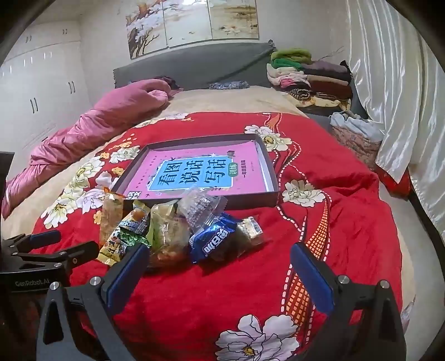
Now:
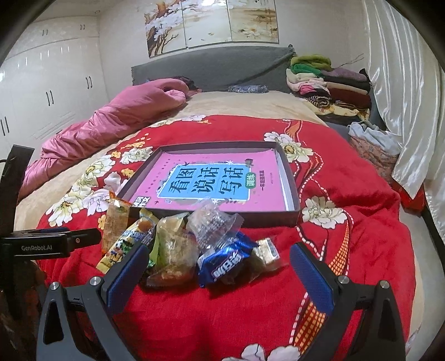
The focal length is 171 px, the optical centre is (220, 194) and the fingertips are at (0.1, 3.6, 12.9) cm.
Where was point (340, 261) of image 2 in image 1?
[320, 235]
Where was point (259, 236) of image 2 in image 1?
[243, 216]
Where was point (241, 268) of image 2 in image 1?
[228, 243]
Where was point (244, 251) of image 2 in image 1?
[229, 227]
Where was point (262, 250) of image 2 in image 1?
[246, 227]
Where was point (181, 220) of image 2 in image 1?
[172, 206]
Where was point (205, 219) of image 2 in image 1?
[193, 201]
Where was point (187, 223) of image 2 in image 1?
[177, 208]
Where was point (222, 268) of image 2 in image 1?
[211, 243]
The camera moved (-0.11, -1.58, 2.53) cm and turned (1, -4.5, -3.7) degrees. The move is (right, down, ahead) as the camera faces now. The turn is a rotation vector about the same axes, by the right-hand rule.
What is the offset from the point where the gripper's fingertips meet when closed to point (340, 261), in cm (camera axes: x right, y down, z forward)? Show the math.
Match in image 1: (320, 235)
Lens distortion: too large to triangulate
Depth by eye: about 16.4 cm
Right of the camera: about 15.1 cm
Down from the camera: about 8.5 cm
Offset = (right, down, depth) - fingertips = (15.1, 8.5, 16.4) - (0.1, 3.6, 12.9) = (15.0, 4.9, 3.5) cm
Is that point where the fingertips would close? no
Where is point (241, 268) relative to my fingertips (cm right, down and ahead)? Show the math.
Match in image 1: (228, 243)
Lens distortion: too large to triangulate
Depth by eye: about 18.3 cm
Right of the camera: about 2.4 cm
Down from the camera: about 8.5 cm
Offset = (right, down, depth) - fingertips = (2.4, 8.5, 18.3) - (0.1, 3.6, 12.9) = (2.3, 4.9, 5.4) cm
Is that point where the fingertips would close? no
